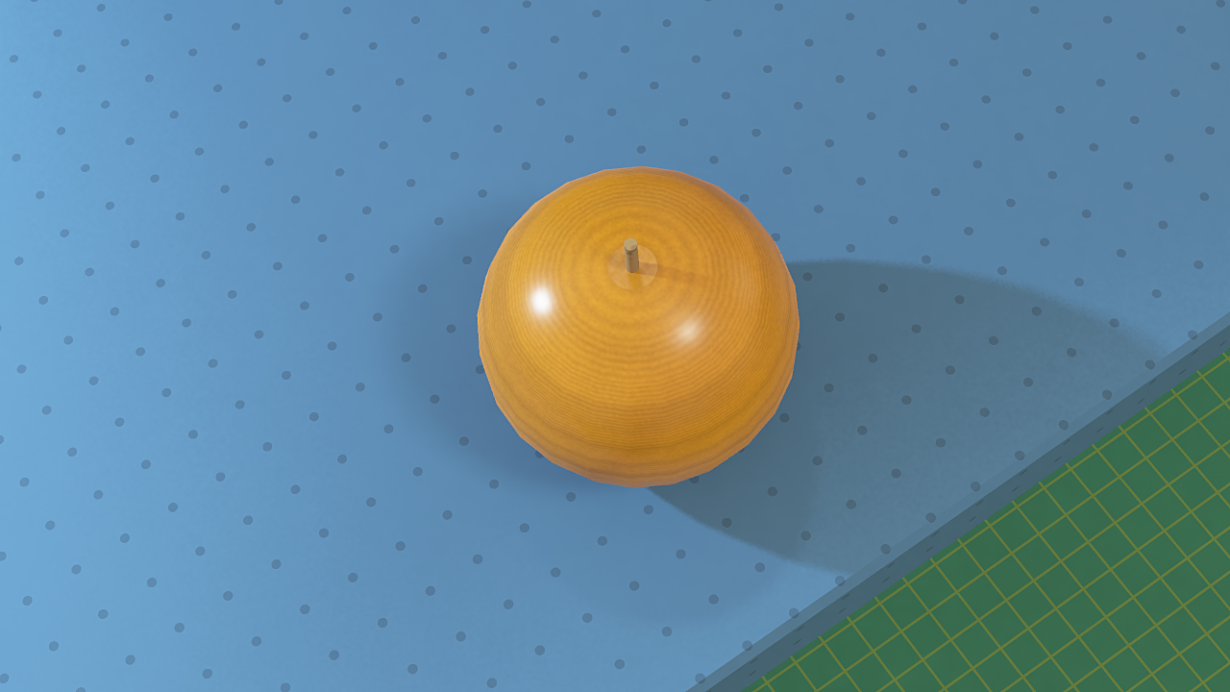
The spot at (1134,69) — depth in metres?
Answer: Roughly 0.442 meters.
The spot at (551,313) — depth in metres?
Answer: Roughly 0.366 meters.
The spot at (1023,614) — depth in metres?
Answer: Roughly 1.052 meters.
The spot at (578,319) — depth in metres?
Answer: Roughly 0.363 meters.
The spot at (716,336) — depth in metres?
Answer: Roughly 0.364 meters.
